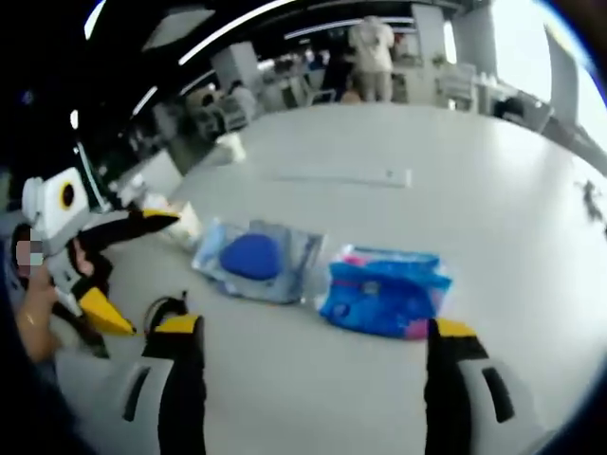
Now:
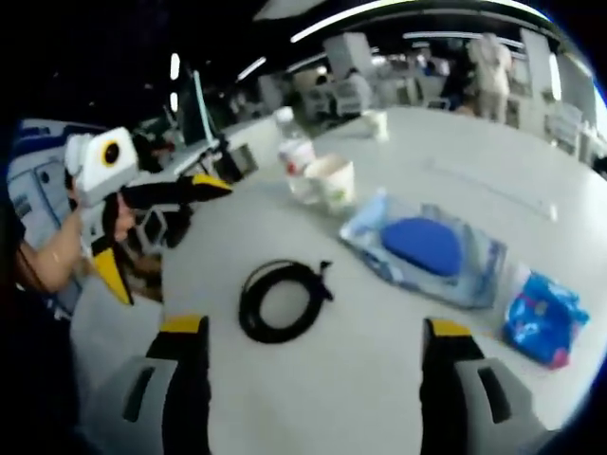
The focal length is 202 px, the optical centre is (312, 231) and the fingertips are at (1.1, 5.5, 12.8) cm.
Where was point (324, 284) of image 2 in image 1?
[186, 309]
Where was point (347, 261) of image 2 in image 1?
[200, 286]
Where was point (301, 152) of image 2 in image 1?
[157, 204]
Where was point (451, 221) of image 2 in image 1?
[273, 229]
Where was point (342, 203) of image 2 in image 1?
[191, 239]
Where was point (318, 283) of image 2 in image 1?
[183, 310]
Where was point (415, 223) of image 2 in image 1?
[243, 240]
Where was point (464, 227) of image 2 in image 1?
[285, 231]
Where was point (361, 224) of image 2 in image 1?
[205, 253]
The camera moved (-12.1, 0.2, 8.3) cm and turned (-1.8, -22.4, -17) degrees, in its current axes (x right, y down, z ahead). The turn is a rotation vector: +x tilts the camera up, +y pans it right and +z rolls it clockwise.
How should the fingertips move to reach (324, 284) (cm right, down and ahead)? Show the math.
Match in image 1: (186, 309)
Lens distortion: too large to triangulate
Depth ≈ 21.7 cm
Right of the camera ≈ 1.4 cm
Down from the camera ≈ 5.8 cm
Offset = (right, down, depth) − fingertips = (1.4, 5.8, 21.7) − (1.1, 5.5, 12.8) = (0.3, 0.3, 8.9) cm
Between the fingers? no
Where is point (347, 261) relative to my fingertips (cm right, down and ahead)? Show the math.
Match in image 1: (200, 286)
Lens distortion: too large to triangulate
Depth ≈ 25.3 cm
Right of the camera = (x − centre x) × depth / focal length = (347 − 312) × 25.3 / 202 = 4.4 cm
Down from the camera = (y − centre y) × depth / focal length = (261 − 231) × 25.3 / 202 = 3.8 cm
Offset = (right, down, depth) − fingertips = (4.4, 3.8, 25.3) − (1.1, 5.5, 12.8) = (3.3, -1.7, 12.5) cm
Between the fingers? no
